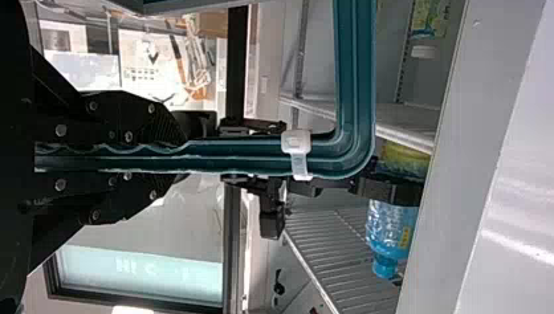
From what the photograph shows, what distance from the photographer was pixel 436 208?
0.592ft

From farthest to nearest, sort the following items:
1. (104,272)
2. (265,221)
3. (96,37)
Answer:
(104,272) → (96,37) → (265,221)

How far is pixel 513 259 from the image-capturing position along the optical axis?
0.163 metres

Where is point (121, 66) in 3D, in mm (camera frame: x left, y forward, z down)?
(358, 652, -207)

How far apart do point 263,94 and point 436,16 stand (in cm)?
34.6

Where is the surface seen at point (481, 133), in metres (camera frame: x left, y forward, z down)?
(-0.111, 0.154, -0.013)

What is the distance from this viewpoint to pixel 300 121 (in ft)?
2.190

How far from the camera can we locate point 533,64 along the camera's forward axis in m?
0.137

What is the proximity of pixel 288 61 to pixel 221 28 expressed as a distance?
0.168 metres

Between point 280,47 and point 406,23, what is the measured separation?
0.312 metres

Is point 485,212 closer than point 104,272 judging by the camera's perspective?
Yes

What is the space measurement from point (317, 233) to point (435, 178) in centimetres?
52.2

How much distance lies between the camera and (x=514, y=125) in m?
0.150

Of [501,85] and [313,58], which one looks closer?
[501,85]

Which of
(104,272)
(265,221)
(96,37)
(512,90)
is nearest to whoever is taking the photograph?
(512,90)

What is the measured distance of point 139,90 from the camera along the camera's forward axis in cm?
66.7

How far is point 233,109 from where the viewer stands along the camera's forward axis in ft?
2.079

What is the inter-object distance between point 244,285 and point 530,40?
0.754 meters

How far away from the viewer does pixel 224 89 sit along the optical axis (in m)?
0.670

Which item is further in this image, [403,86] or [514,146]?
[403,86]

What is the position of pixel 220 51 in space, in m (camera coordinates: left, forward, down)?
(0.129, 0.651, -0.242)

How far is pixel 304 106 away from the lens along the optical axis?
48.1cm

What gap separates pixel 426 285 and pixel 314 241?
46.7 cm
